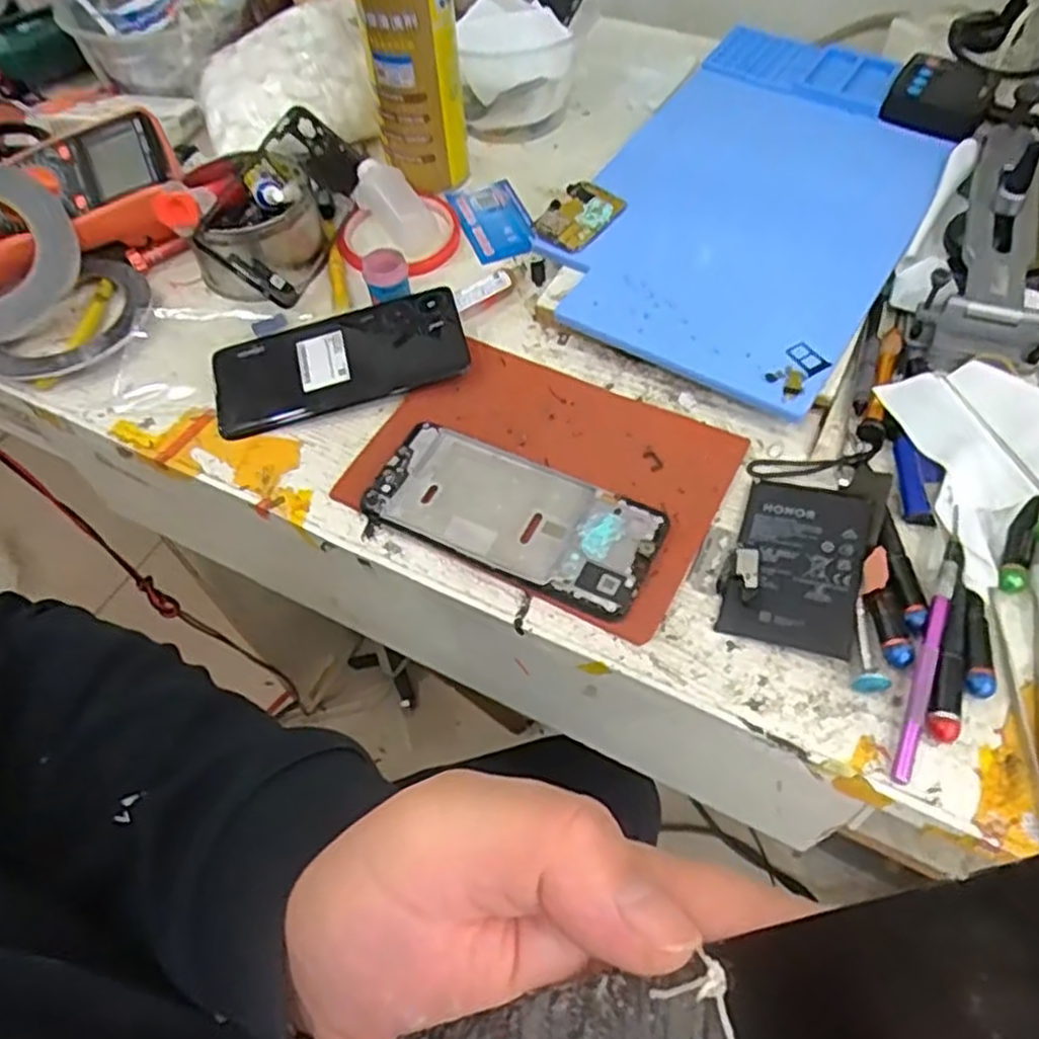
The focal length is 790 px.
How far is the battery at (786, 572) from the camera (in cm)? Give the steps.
Edge pixels: (807, 486), (781, 648)
Physical size across the view ≈ 8.7 cm
Apparent size = √((807 - 781)² + (648 - 486)²) = 164 px
Depth = focal length × physical size / apparent size = 790 × 8.7 / 164 = 41.9 cm
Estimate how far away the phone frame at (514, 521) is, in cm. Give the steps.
Edge pixels: (382, 467), (648, 570)
Physical size across the view ≈ 16.0 cm
Apparent size = √((648 - 382)² + (570 - 467)²) = 285 px
Depth = focal length × physical size / apparent size = 790 × 16.0 / 285 = 44.4 cm
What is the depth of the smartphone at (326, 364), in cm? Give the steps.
Edge pixels: (215, 401), (463, 329)
Physical size across the view ≈ 16.6 cm
Apparent size = √((463 - 215)² + (401 - 329)²) = 258 px
Depth = focal length × physical size / apparent size = 790 × 16.6 / 258 = 50.8 cm
